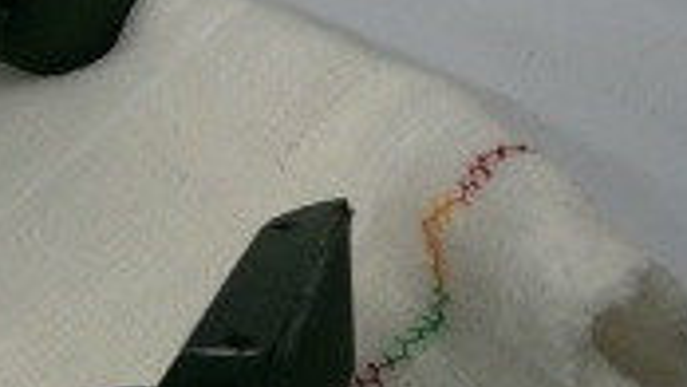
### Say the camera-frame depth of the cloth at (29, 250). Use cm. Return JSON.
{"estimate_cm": 13.5}

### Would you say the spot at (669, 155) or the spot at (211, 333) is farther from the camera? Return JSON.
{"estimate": "spot at (669, 155)"}

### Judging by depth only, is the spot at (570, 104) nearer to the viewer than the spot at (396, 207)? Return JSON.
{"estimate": false}

